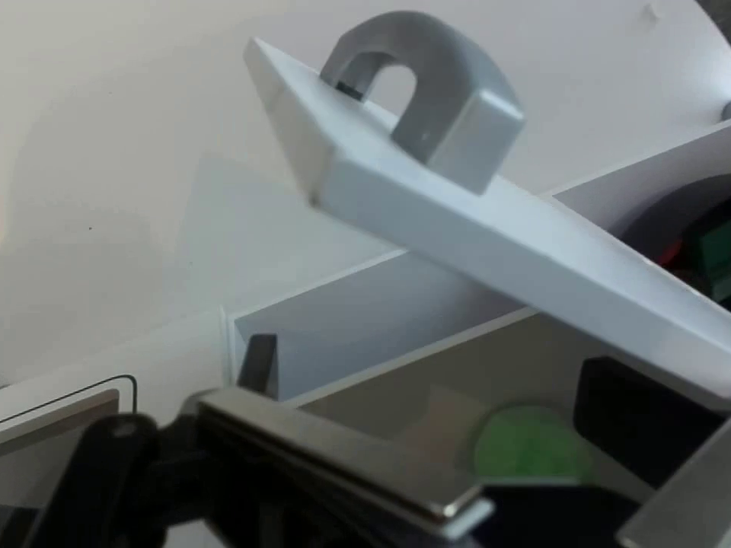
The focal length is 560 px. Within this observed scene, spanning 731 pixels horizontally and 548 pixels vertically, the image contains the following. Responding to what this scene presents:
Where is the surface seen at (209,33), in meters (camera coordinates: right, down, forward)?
(-0.106, -0.163, 0.371)

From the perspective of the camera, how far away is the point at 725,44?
0.470m

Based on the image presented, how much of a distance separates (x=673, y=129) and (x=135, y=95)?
1.420 ft

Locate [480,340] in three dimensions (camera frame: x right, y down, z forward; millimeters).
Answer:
(61, 36, 302)

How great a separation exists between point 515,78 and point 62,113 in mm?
332

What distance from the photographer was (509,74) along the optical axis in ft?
1.432

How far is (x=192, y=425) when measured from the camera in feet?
0.365

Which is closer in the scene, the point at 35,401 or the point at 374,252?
the point at 35,401

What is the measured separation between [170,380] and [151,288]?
0.434 feet

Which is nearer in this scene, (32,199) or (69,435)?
(69,435)

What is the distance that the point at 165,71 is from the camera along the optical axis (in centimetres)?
37.5

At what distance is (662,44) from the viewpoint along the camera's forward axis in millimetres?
457

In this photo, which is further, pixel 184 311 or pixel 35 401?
pixel 184 311

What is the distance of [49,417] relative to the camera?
348 mm

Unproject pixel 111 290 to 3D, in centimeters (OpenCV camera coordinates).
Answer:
(-20.6, 1.3, 43.7)

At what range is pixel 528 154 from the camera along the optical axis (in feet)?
1.539

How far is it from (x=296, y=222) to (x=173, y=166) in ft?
0.339

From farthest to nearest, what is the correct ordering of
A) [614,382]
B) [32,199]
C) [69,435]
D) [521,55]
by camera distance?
[521,55] > [32,199] > [69,435] > [614,382]

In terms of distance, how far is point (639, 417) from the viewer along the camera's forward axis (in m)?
0.136

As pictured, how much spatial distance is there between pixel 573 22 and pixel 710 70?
13.3 centimetres

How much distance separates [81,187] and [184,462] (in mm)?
356

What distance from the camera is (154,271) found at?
43.8 cm

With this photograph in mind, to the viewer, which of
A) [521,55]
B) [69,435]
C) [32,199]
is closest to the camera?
[69,435]
